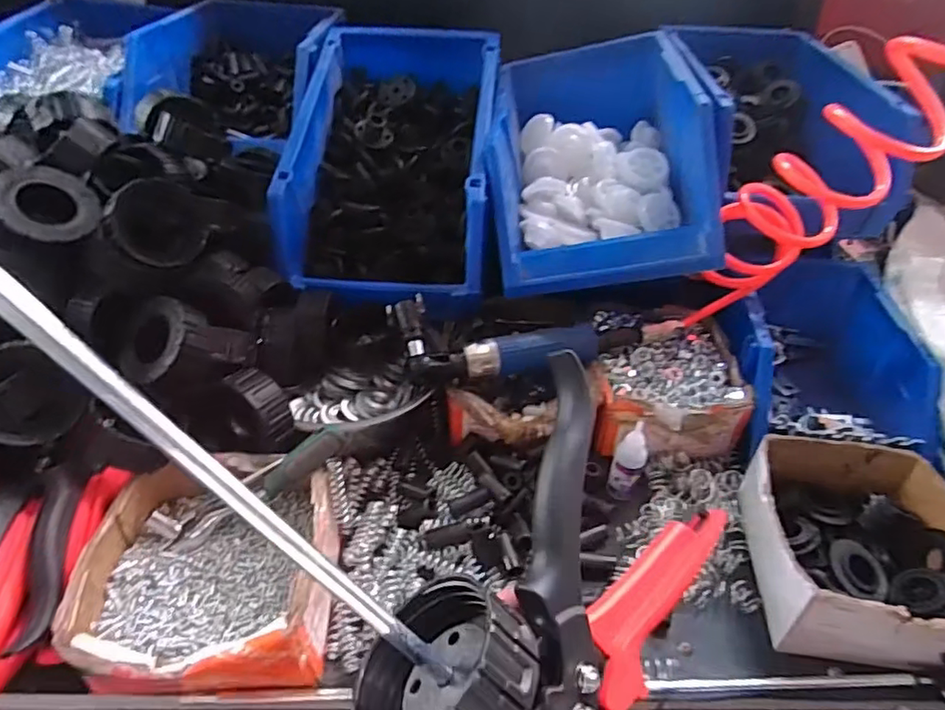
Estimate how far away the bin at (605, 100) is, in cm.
61.6
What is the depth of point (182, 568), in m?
0.370
